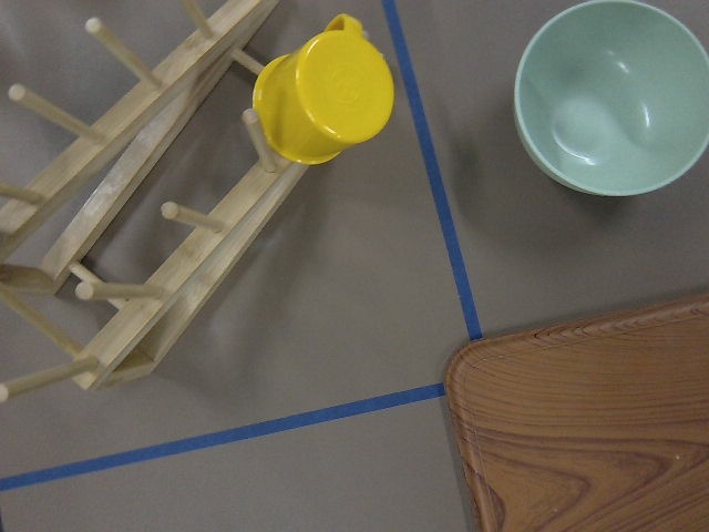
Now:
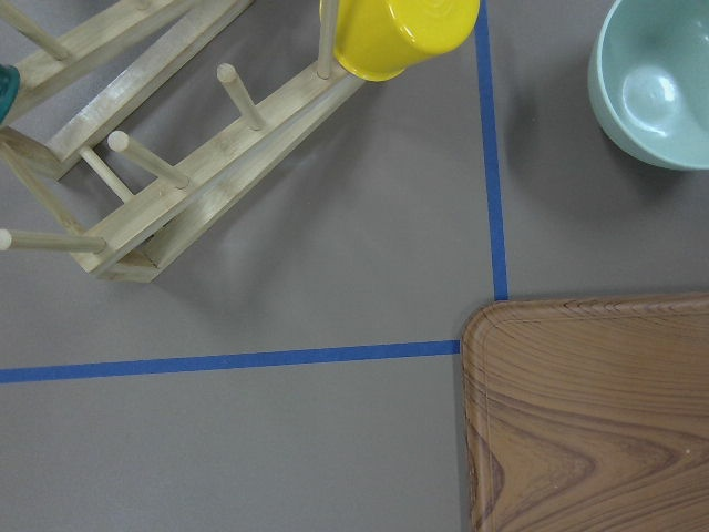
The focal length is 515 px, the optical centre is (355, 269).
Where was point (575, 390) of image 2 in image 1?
[558, 415]
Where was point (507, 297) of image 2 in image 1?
[481, 335]
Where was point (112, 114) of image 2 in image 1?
[91, 230]
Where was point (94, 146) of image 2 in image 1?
[82, 259]
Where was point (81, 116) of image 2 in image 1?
[64, 237]
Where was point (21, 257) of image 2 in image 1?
[33, 371]
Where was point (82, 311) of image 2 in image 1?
[94, 412]
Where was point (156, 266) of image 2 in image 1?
[153, 360]
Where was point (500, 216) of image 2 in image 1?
[460, 260]
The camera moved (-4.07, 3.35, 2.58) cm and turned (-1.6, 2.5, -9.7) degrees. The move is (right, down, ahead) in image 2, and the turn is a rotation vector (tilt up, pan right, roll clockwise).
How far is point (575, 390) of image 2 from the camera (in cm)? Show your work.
Same point in image 1: (558, 415)
Lens distortion: small
Without the rotation = (558, 415) rotated by (1.6, -2.5, 9.7) degrees = (506, 427)
Shift in x = 506 - 575 = -69 px
Pixels from centre = 506 - 355 = 151 px
Depth = (focal length · move right - pixels from centre · move ahead) / shift = (515 · (-4.07) - 151 · 2.58) / (-69) = (-2096.05 - 389.58) / (-69) = -2485.63 / (-69) = 36.0 cm
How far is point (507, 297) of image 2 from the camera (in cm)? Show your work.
Same point in image 1: (481, 335)
Lens distortion: small
Without the rotation = (481, 335) rotated by (1.6, -2.5, 9.7) degrees = (446, 338)
Shift in x = 446 - 507 = -61 px
Pixels from centre = 446 - 355 = 91 px
Depth = (focal length · move right - pixels from centre · move ahead) / shift = (515 · (-4.07) - 91 · 2.58) / (-61) = (-2096.05 - 234.78) / (-61) = -2330.83 / (-61) = 38.2 cm
